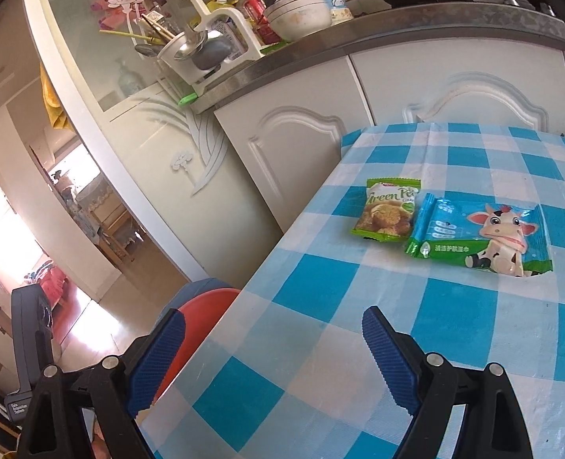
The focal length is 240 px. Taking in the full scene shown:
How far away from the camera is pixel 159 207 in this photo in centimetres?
59.0

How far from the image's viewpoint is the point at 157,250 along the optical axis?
2.04 metres

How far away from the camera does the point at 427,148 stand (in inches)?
10.85

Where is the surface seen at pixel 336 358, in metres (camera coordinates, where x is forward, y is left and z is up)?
(0.136, -0.035, -0.081)

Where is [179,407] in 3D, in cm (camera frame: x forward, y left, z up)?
(14.2, 8.1, -14.0)

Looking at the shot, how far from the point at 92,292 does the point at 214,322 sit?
2.37m

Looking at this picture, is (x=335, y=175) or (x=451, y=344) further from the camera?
(x=335, y=175)

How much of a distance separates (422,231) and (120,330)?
1835mm

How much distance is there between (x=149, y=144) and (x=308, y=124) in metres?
0.41

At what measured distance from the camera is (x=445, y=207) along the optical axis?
6.62 inches

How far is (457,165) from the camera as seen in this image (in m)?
0.22

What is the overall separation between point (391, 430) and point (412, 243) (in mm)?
124

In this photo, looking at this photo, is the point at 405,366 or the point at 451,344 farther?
the point at 451,344

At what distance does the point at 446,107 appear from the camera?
298 mm

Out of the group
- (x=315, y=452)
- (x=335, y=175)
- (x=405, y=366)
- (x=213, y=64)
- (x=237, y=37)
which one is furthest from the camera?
(x=213, y=64)

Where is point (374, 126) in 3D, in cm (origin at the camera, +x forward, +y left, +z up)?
(39.9, -16.9, 19.1)

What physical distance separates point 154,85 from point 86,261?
214.0 cm

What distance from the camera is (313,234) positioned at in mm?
239

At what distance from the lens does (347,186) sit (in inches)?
11.08

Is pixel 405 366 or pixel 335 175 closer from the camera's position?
pixel 405 366

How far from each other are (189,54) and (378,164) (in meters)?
0.42

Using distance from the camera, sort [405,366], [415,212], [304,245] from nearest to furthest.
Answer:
1. [405,366]
2. [415,212]
3. [304,245]

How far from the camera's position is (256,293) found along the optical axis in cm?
21.0
